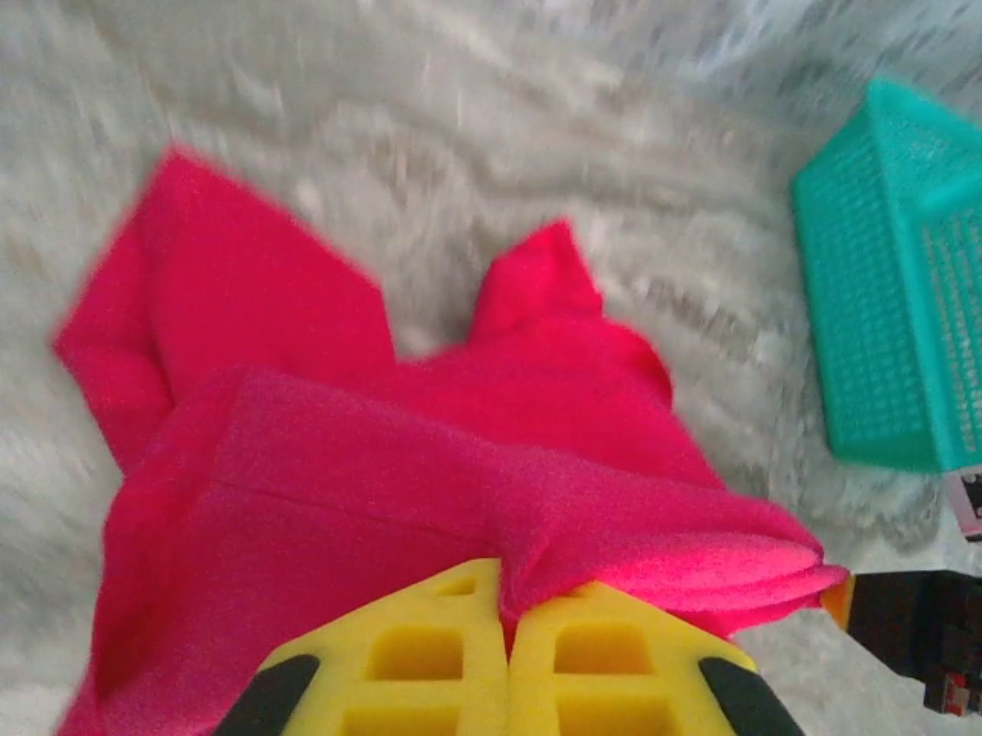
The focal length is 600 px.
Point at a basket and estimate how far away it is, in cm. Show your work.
Position in the image: (887, 200)
Endpoints: (887, 82), (887, 466)
Span in the image = 466 - 82 = 384 px
Actual span ~ 31.9 cm
Depth = focal length * actual span / span in the image = 600 * 31.9 / 384 = 49.8 cm
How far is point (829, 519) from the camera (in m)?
0.501
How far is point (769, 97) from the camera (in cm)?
60.3
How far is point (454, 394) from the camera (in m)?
0.315
